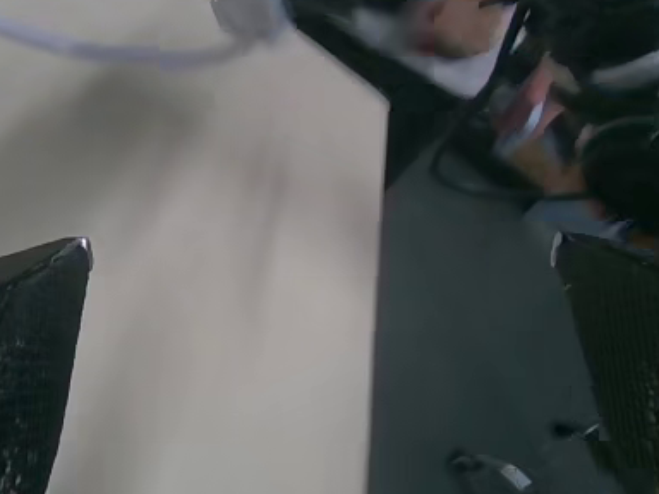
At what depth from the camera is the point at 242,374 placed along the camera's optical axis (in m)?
0.274

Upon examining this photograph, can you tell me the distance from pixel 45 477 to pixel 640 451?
0.069m

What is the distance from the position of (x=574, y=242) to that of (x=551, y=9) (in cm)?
21.3

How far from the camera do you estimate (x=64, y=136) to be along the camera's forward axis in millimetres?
297

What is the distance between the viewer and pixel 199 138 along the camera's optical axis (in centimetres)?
37.5

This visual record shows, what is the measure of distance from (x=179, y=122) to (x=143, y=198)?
0.079 metres

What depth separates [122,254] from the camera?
27.4cm

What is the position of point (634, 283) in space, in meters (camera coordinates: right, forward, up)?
(0.036, 0.085, -0.004)

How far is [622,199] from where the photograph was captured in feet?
1.022

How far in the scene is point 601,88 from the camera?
29.8 centimetres

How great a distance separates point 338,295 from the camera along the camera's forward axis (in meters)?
0.358

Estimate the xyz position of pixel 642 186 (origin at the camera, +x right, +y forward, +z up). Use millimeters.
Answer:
(135, 303, 27)

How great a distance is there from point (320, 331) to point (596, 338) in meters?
0.240

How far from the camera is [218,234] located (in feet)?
1.073

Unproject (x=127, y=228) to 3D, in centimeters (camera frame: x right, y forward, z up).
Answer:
(-8.7, 28.6, 0.8)

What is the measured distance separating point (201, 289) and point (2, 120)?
11.2 centimetres

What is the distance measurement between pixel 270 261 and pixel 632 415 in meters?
0.265

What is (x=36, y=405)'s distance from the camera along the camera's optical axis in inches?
3.00
